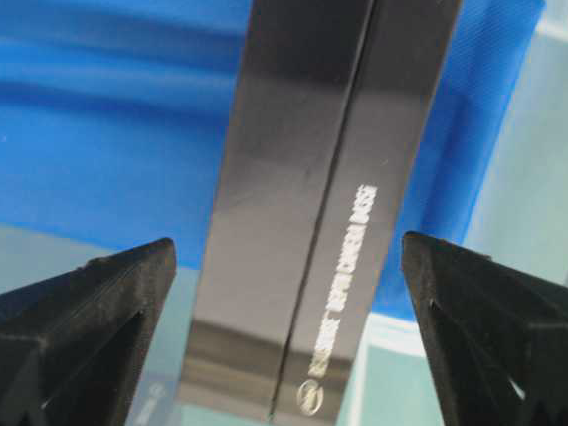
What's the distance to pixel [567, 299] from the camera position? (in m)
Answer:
0.10
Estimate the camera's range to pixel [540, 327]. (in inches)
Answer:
4
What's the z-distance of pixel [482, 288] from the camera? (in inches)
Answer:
4
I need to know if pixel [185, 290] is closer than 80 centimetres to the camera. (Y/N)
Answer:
Y.
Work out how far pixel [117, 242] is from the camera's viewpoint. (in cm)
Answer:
29
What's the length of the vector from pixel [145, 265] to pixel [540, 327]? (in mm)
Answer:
79
